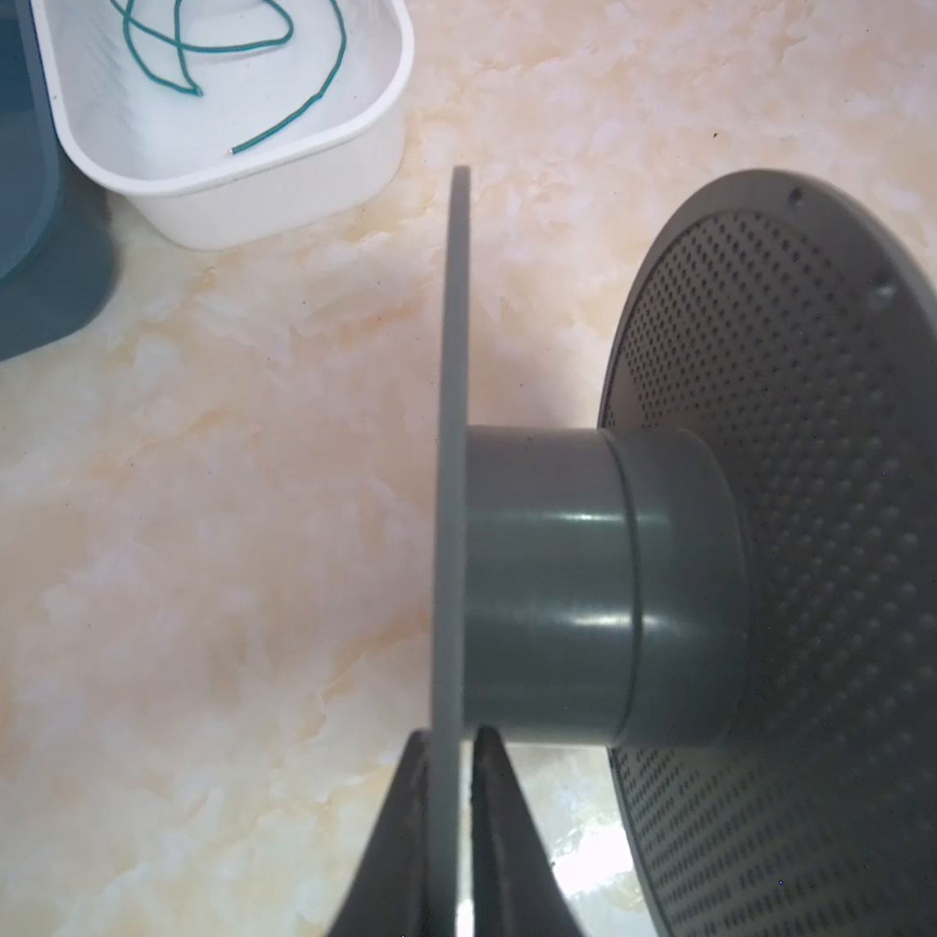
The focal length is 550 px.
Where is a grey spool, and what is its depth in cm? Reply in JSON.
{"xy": [758, 608], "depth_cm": 10.7}
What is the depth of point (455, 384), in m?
0.080
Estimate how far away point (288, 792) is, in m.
0.236
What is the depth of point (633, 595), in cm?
11.2
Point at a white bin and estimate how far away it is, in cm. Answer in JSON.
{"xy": [147, 137], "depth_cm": 31.1}
